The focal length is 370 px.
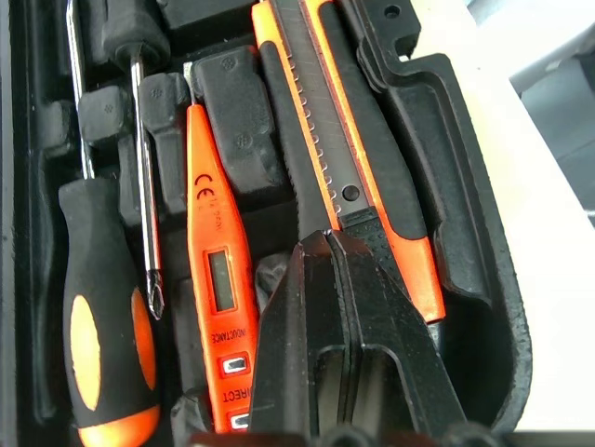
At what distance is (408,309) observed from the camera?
2.67 inches

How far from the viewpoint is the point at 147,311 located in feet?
0.370

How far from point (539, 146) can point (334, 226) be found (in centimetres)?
7.7

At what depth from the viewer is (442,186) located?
0.325 ft

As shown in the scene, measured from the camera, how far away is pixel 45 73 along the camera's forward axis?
0.136 m

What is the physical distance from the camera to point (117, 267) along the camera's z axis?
0.111 m

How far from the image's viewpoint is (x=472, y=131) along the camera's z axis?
0.098 meters

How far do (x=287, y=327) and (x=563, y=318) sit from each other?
94 millimetres

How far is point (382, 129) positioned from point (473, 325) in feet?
0.197

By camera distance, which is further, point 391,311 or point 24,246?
point 24,246

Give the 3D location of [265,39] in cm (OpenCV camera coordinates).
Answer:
(-1.1, -6.2, 12.3)

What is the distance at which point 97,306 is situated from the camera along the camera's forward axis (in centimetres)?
10.3

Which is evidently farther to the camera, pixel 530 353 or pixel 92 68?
pixel 92 68

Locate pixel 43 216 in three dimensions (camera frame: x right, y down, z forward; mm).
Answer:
(-82, -3, 117)

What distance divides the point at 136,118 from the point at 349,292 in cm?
9.6

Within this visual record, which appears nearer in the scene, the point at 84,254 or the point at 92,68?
the point at 84,254

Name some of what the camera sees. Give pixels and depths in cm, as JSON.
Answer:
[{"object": "tester screwdriver", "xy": [216, 280], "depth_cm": 10.4}, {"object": "orange-and-black screwdriver", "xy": [105, 345], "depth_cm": 10.0}]

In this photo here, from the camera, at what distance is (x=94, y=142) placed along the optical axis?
0.123 metres
